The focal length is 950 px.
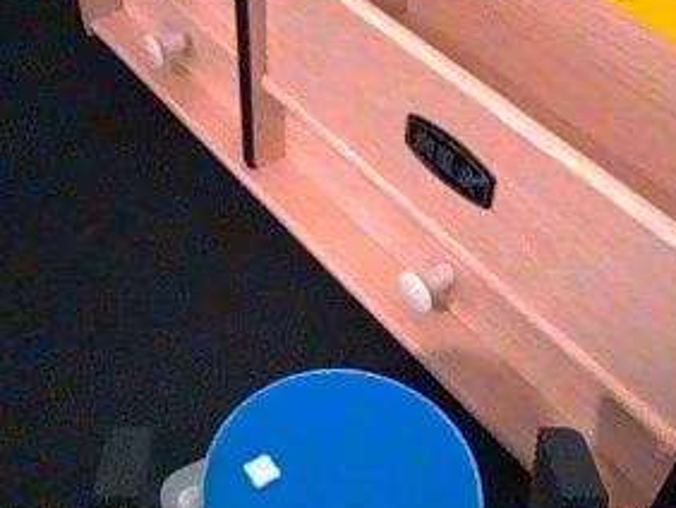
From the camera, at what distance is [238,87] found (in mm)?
308

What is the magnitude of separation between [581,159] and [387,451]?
0.07m

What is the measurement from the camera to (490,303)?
24.8 cm

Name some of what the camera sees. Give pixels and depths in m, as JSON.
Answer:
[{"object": "blue lid", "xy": [346, 506], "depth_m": 0.176}, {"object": "tiered storage box", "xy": [670, 183], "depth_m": 0.250}]

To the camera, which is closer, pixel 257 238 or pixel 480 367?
pixel 480 367

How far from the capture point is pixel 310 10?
0.805ft

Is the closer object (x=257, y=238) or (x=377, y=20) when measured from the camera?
(x=377, y=20)

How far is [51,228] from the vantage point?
302mm

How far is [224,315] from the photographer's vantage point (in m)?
0.28

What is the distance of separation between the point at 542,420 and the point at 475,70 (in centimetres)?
10.7

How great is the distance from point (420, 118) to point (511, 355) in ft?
0.23

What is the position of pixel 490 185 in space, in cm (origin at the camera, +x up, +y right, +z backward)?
(1.6, 3.4, -21.6)

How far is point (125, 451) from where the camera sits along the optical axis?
0.16 meters

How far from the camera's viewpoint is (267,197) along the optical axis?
0.30 metres

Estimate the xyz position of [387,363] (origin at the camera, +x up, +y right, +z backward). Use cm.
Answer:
(-3.1, 1.4, -27.6)

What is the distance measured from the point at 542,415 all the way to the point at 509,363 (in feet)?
0.05

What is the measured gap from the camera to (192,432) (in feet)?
0.85

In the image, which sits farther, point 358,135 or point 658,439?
point 358,135
